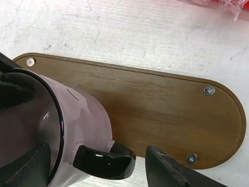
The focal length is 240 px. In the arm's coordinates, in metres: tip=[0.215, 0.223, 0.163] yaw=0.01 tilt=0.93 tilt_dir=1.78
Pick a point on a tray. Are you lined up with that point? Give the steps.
Tray: at (164, 115)
Going straight down, the gripper lands at: (97, 150)
Offset right in the image ~ 0.040 m
Offset up in the image ~ 0.029 m
Image right, in the arm's axes = (cos(yaw), sin(yaw)) = (cos(0.01), sin(0.01)) = (1.000, 0.010)
Image up, in the arm's axes = (-sin(yaw), cos(yaw)) = (-0.010, 1.000)
Move = offset right * image right + offset up * image up = 0.040 * (1.000, 0.010) + 0.029 * (-0.010, 1.000) = (0.040, 0.029) m
Target = tip + move = (0.215, 0.223) + (0.040, 0.029) = (0.255, 0.252) m
Length of the move = sqrt(0.040**2 + 0.029**2) = 0.049 m
Lined up (within 0.02 m)? 0.049 >= 0.02, so no
